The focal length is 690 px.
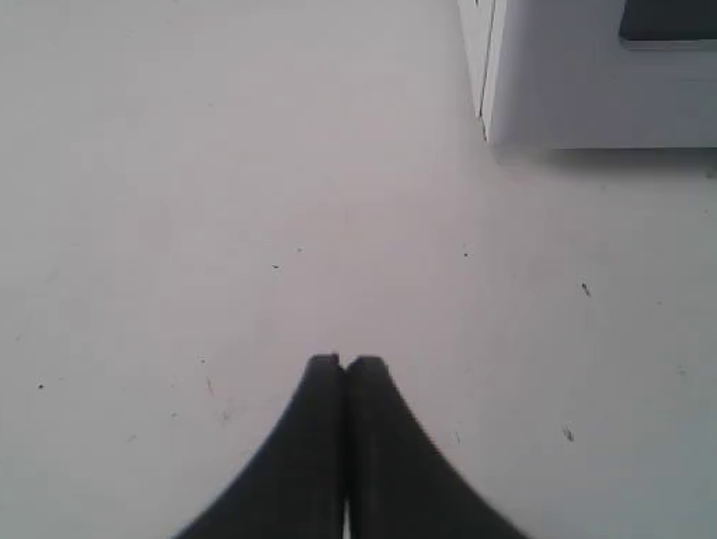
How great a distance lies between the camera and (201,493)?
0.25m

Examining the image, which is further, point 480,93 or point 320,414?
point 480,93

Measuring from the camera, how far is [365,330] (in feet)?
0.99

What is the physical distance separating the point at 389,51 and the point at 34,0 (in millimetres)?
300

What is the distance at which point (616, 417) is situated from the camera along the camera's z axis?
27.1cm

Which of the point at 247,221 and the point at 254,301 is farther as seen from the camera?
the point at 247,221

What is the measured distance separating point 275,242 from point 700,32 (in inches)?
8.70

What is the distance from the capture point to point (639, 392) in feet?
0.92

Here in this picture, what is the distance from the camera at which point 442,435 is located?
266mm

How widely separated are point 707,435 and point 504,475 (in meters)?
0.08

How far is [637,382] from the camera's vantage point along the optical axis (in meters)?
0.28

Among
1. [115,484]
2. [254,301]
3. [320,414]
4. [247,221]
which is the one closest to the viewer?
[320,414]

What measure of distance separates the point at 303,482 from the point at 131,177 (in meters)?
0.33

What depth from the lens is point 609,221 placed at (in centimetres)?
35.3

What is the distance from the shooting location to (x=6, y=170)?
0.39m

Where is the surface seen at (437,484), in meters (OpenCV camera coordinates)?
(0.009, 0.024, 0.080)

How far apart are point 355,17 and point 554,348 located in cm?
32.4

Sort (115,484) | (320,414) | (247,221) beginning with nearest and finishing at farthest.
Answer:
(320,414) → (115,484) → (247,221)

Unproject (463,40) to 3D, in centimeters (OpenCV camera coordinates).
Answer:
(7.4, -16.2, 48.2)

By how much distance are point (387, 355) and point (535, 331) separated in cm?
6.5

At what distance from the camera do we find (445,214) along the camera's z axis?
357 millimetres

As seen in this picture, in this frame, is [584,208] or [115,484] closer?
[115,484]

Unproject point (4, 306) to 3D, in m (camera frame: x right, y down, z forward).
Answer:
(-0.161, 0.017, 0.315)
